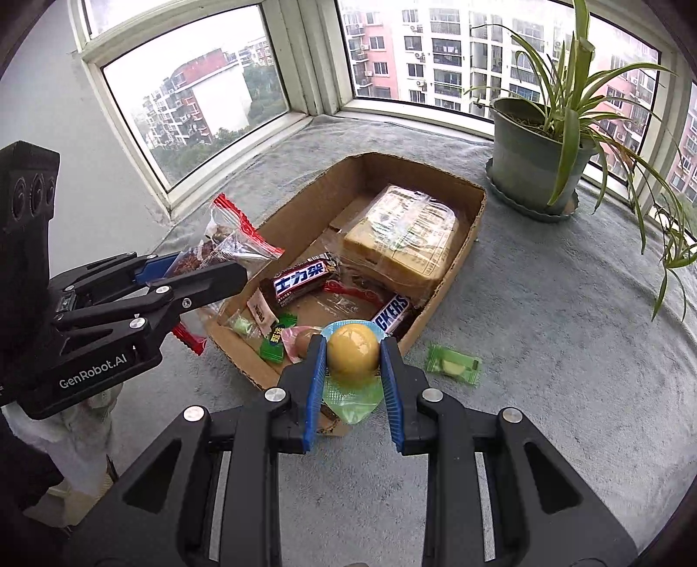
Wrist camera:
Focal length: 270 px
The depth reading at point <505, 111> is 26.7 cm.
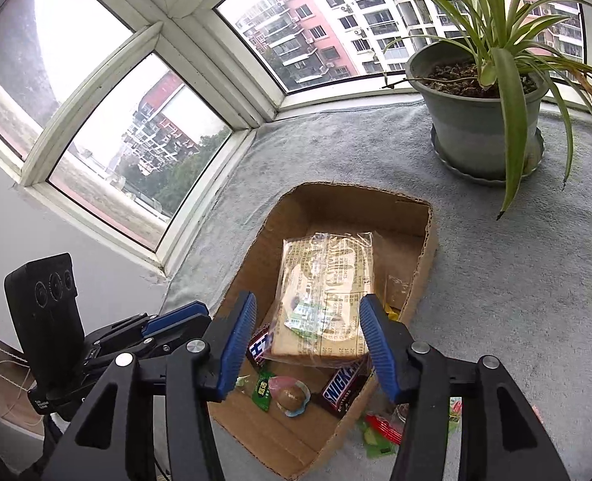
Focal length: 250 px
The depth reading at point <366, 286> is 17.9 cm.
